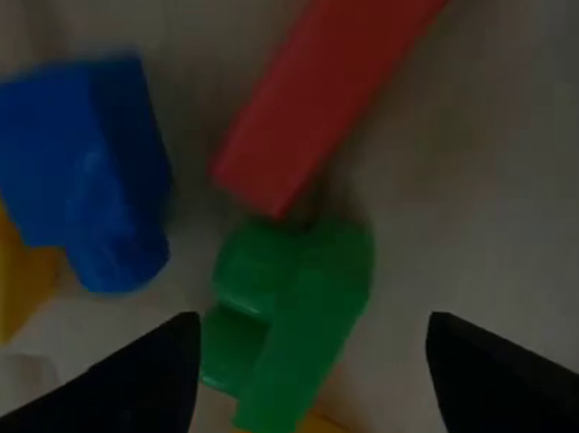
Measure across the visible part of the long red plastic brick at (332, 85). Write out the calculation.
True span ≈ 2.6 cm
Edges: (279, 46), (367, 111)
Span in pixels = √((367 - 279)² + (111 - 46)²) = 109 px
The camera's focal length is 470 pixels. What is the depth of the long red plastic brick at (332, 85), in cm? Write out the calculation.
Distance = focal length · true span / span in pixels = 470 · 2.6 / 109 = 11.2 cm
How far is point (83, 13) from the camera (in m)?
0.121
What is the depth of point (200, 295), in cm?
16.3
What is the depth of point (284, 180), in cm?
12.6
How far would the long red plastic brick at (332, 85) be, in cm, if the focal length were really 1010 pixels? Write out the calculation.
Distance = focal length · true span / span in pixels = 1010 · 2.6 / 109 = 24.1 cm
